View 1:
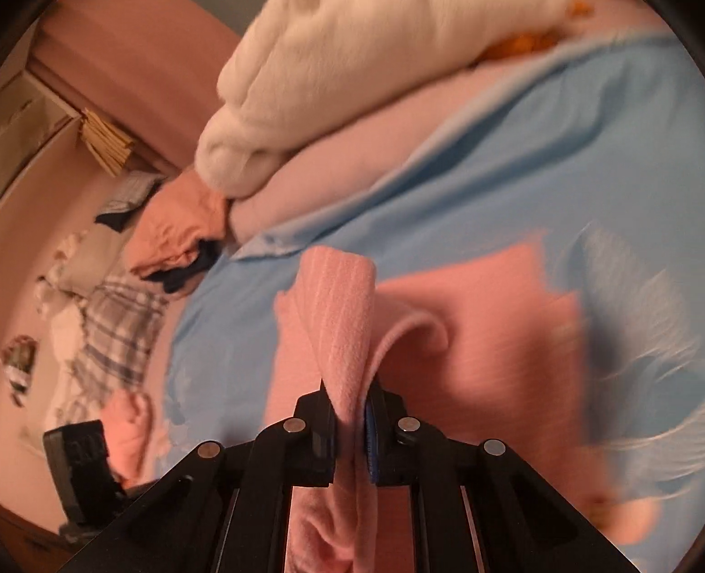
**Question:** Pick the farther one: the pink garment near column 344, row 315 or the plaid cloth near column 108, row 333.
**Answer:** plaid cloth

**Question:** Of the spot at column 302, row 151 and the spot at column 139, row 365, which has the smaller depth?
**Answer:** spot at column 302, row 151

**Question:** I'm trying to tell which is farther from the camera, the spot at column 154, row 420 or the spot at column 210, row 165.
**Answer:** spot at column 154, row 420

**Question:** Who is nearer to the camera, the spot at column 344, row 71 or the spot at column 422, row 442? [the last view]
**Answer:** spot at column 422, row 442

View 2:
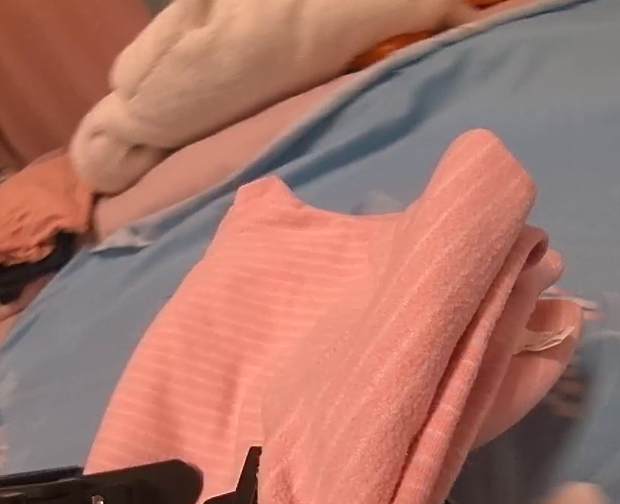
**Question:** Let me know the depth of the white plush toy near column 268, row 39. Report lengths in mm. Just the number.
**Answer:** 494

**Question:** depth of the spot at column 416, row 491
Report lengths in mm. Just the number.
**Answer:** 72

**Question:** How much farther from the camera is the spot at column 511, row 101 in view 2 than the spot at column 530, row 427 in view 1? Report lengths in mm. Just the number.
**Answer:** 275

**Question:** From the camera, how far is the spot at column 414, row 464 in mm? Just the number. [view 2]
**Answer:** 76

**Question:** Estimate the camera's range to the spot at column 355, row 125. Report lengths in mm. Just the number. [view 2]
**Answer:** 471

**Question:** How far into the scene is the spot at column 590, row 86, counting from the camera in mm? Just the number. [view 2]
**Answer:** 354

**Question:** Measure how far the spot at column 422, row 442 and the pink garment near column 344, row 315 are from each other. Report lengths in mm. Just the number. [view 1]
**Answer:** 56

